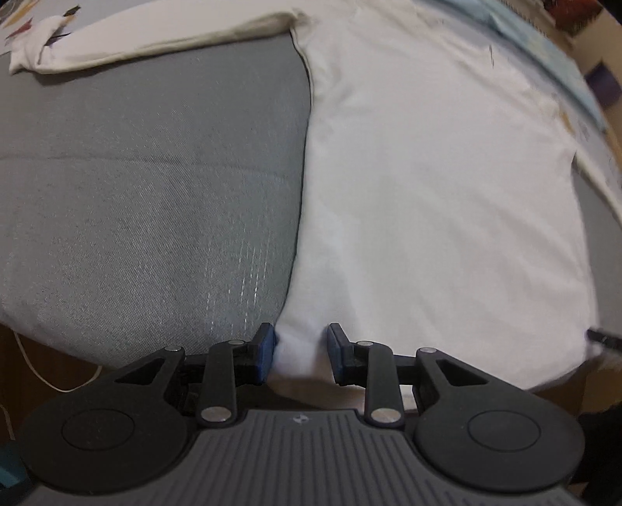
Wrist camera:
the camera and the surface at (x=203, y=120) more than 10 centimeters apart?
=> Yes.
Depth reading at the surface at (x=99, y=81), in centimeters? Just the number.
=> 19.2
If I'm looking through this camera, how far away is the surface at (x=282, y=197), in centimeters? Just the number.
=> 18.1
